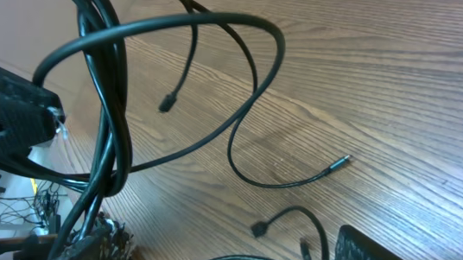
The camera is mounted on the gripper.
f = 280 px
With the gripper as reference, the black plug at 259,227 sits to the right.
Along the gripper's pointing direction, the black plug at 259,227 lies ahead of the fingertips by 21 cm.
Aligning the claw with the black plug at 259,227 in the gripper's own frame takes 3 cm to the right and 19 cm down.
